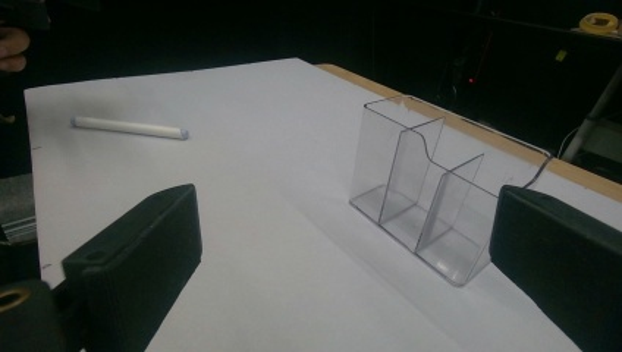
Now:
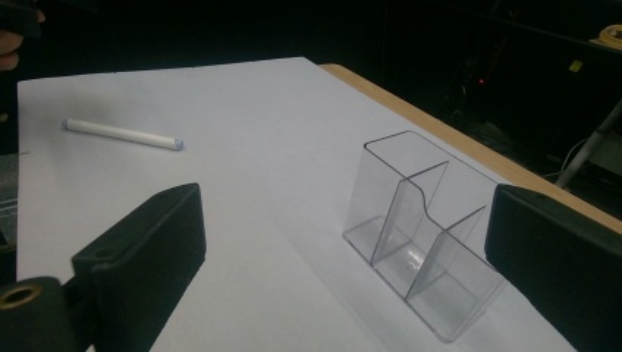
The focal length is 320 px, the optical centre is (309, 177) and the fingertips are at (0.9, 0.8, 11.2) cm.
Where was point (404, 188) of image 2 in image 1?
[405, 138]
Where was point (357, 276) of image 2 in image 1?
[367, 235]
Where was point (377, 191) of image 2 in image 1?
[378, 163]
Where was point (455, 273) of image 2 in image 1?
[461, 229]
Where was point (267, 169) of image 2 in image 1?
[270, 151]
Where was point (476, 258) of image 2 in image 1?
[483, 194]
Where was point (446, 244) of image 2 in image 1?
[451, 187]
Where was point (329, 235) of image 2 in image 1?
[336, 203]
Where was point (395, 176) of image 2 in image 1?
[397, 128]
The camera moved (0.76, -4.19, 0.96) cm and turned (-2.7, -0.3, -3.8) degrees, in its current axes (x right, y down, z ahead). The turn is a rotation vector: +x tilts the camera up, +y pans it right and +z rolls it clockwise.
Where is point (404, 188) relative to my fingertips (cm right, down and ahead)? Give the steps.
Same point in image 1: (405, 138)
Lens distortion: small
Without the rotation = (405, 138) rotated by (2.7, 0.3, 3.8) degrees = (410, 129)
Parallax in y = 129 - 188 = -59 px
Pixels from centre = 129 - 177 = -48 px
Depth = (focal length · move down - pixels from centre · move ahead) / parallax = (320 · (-4.19) - (-48) · 0.96) / (-59) = (-1340.8 - (-46.08)) / (-59) = -1294.72 / (-59) = 21.9 cm
Right of the camera = (x - centre x) · depth / focal length = (404 - 309) · 21.9 / 320 = 6.5 cm
Down from the camera = (y - centre y) · depth / focal length = (188 - 177) · 21.9 / 320 = 0.8 cm
From the fingertips = (right, down, depth) - fingertips = (6.5, 0.8, 21.9) - (0.9, 0.8, 11.2) = (5.6, 0.0, 10.7) cm
Is that point where the fingertips would close? no
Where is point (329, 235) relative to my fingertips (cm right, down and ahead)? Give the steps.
Same point in image 1: (336, 203)
Lens distortion: small
Without the rotation = (336, 203) rotated by (2.7, 0.3, 3.8) degrees = (336, 190)
Parallax in y = 190 - 235 = -45 px
Pixels from centre = 190 - 177 = 13 px
Depth = (focal length · move down - pixels from centre · move ahead) / parallax = (320 · (-4.19) - 13 · 0.96) / (-45) = (-1340.8 - 12.48) / (-45) = -1353.28 / (-45) = 30.1 cm
Right of the camera = (x - centre x) · depth / focal length = (329 - 309) · 30.1 / 320 = 1.9 cm
Down from the camera = (y - centre y) · depth / focal length = (235 - 177) · 30.1 / 320 = 5.5 cm
From the fingertips = (right, down, depth) - fingertips = (1.9, 5.5, 30.1) - (0.9, 0.8, 11.2) = (1.0, 4.7, 18.9) cm
Is that point where the fingertips would close? no
